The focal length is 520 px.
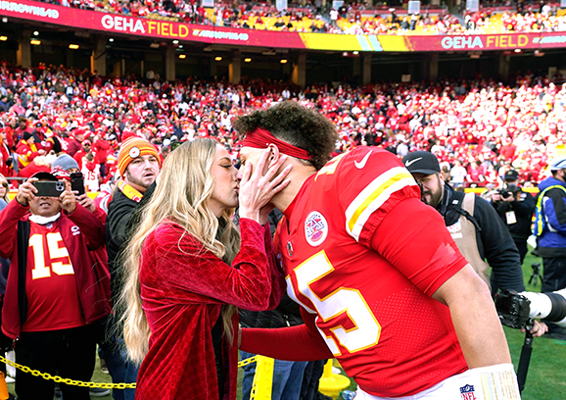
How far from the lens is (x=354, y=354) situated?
5.15ft

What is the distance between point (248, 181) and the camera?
1.82 m

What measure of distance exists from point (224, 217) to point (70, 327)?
1.84 meters

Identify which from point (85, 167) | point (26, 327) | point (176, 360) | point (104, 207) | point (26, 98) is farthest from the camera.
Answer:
point (26, 98)

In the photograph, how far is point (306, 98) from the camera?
1191 inches

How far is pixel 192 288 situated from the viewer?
5.93ft

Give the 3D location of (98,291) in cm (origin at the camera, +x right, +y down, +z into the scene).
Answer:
(-129, 64, 362)

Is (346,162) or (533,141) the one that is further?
(533,141)

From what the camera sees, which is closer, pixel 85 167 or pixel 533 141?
pixel 85 167

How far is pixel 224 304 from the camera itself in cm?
200

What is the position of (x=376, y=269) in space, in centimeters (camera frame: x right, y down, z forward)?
(26, 20, 147)

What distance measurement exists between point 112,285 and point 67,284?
293mm

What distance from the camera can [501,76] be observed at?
32.1 metres

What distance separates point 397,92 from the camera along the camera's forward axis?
30.4 metres

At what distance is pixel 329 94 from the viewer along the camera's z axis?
101ft

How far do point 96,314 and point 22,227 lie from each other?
2.55ft

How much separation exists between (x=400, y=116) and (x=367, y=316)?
25.9m

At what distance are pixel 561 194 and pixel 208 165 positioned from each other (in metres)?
5.24

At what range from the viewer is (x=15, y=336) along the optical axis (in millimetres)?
3339

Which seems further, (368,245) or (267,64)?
(267,64)

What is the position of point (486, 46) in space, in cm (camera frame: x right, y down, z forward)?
(1152, -869, 2965)

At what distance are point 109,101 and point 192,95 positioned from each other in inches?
224

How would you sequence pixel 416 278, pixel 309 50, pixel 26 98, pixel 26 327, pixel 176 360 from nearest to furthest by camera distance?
1. pixel 416 278
2. pixel 176 360
3. pixel 26 327
4. pixel 26 98
5. pixel 309 50
